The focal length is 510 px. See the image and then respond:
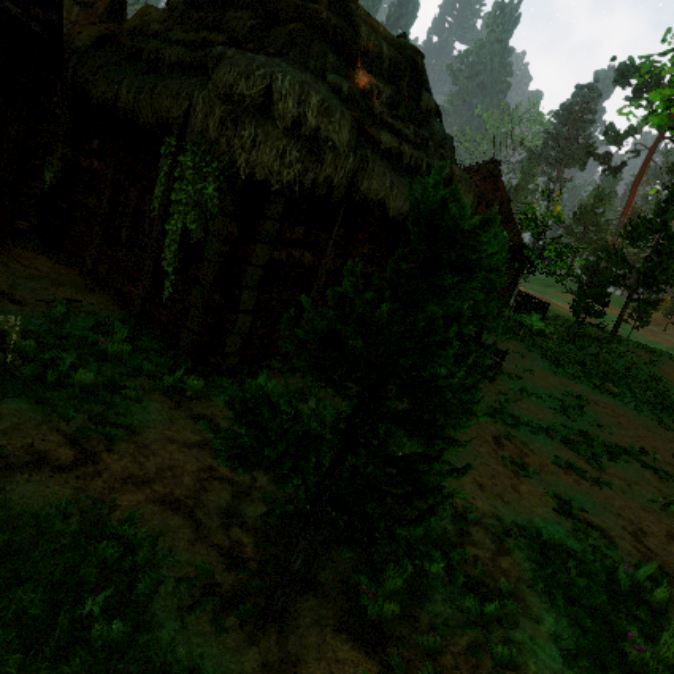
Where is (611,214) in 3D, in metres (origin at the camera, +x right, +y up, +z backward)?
(42.32, 18.64, -76.80)

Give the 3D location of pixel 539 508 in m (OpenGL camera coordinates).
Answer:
(3.28, -2.76, -7.93)

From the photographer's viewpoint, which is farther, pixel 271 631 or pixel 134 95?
pixel 134 95

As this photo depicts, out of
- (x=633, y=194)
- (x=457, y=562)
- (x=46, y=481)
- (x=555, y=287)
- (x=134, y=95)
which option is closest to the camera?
(x=46, y=481)

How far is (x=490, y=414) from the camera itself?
39.5 feet

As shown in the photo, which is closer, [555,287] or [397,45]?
[397,45]

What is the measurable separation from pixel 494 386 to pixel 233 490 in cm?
1046

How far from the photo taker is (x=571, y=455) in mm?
11208

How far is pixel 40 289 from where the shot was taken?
9101 mm

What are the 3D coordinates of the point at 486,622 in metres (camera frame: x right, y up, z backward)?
(1.52, -2.90, -4.98)

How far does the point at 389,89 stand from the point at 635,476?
978cm

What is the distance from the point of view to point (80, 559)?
4.07 metres

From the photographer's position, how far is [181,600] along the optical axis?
402 centimetres

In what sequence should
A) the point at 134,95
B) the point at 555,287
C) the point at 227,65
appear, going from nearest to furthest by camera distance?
the point at 227,65
the point at 134,95
the point at 555,287

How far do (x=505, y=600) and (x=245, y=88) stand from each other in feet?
23.4

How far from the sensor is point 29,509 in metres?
4.36

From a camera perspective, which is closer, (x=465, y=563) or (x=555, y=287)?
(x=465, y=563)

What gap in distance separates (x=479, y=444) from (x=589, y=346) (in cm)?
1781

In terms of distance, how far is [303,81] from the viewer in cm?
719

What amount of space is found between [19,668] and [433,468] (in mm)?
2863

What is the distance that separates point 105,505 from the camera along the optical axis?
4.61 meters

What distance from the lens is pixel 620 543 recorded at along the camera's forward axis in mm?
7751

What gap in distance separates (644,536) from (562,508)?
169 cm
